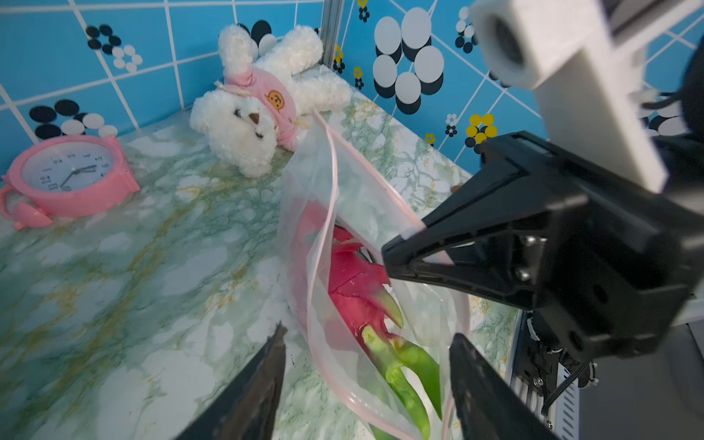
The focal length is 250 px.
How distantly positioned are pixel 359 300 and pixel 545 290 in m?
0.17

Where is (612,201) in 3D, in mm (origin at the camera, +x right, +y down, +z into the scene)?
(96, -2, 94)

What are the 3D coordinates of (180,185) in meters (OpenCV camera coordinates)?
(-0.299, -0.033, 0.401)

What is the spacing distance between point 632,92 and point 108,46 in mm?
565

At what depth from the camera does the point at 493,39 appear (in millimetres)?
92

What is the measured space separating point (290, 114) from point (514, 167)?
1.446ft

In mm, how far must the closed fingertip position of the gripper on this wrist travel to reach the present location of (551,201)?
92

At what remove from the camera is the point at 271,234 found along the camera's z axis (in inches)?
15.92

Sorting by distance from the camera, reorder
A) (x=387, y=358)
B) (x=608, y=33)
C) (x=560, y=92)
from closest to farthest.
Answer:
1. (x=608, y=33)
2. (x=560, y=92)
3. (x=387, y=358)

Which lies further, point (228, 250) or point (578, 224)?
point (228, 250)

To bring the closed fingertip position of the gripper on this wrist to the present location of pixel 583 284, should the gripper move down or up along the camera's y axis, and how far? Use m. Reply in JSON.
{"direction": "up", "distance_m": 0.018}

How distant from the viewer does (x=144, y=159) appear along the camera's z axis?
0.41 m

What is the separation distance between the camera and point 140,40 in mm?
379

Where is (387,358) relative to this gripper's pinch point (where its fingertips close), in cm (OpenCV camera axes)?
(2.1, 7.9, 12.9)

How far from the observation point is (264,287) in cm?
35.8

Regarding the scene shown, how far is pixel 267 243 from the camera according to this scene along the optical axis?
1.292ft

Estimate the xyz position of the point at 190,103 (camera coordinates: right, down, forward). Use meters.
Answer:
(-0.353, -0.196, 0.499)

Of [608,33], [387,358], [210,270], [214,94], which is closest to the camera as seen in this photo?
[608,33]

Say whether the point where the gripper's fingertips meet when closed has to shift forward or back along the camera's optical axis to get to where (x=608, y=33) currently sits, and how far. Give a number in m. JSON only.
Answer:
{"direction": "back", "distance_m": 0.021}

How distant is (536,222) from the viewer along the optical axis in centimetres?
10.5

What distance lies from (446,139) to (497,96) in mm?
157

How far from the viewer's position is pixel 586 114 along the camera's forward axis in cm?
9.5

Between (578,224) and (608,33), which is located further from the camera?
(578,224)

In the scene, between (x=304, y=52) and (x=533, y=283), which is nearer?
(x=533, y=283)

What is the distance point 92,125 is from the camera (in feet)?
1.28

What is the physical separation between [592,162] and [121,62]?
57.6cm

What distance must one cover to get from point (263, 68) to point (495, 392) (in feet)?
1.75
